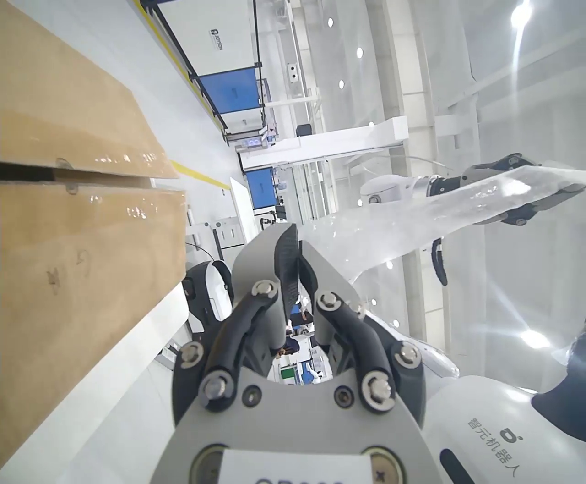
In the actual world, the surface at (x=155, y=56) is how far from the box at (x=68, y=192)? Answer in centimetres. 310.6cm.
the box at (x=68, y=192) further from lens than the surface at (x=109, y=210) No.
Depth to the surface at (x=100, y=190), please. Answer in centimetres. 14.3cm.
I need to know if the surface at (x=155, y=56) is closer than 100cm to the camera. No.
